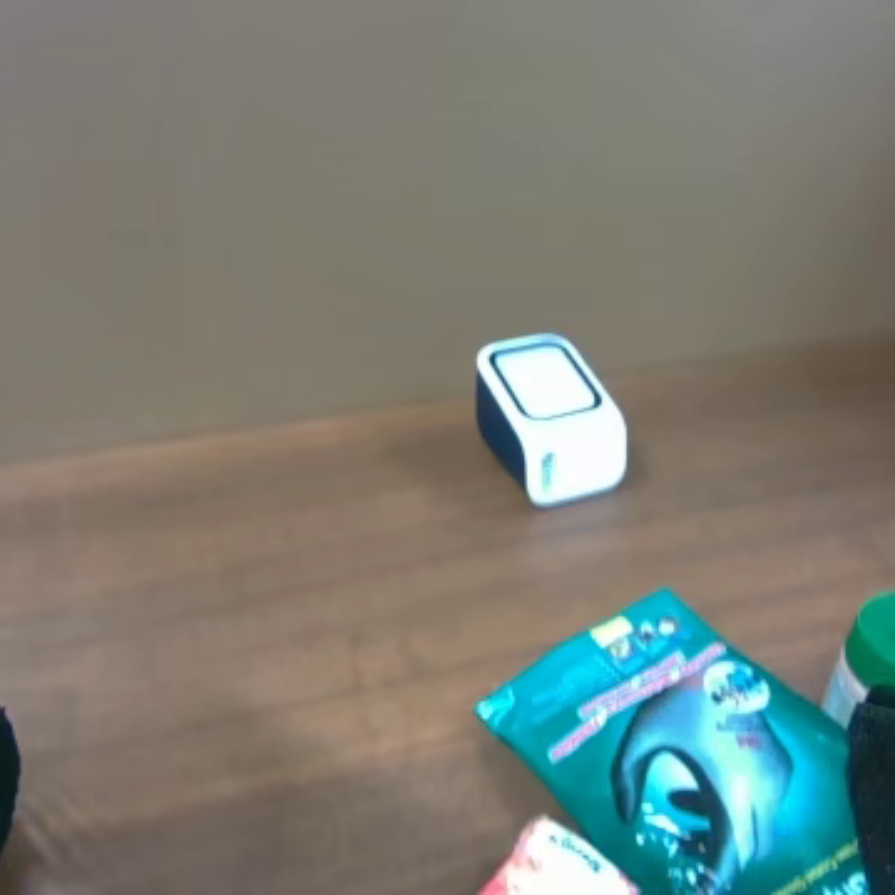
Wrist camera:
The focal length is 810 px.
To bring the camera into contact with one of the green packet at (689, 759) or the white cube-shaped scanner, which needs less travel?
the green packet
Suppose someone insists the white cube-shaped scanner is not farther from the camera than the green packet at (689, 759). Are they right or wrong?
wrong
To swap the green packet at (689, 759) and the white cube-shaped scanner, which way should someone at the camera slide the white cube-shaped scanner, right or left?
right
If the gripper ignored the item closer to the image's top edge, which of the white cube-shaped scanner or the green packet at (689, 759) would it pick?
the green packet
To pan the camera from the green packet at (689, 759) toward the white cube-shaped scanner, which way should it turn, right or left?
left
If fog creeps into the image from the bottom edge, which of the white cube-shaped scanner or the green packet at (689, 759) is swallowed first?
the green packet
